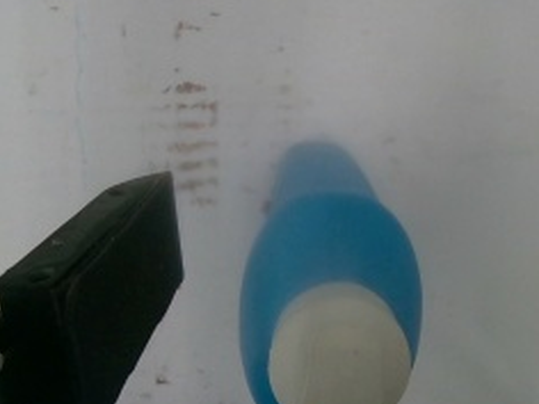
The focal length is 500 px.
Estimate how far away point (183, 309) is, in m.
0.306
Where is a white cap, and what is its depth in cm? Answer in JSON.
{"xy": [339, 352], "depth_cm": 11.0}
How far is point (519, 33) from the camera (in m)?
0.304
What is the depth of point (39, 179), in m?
0.290
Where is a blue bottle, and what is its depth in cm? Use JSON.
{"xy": [332, 281], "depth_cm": 12.5}
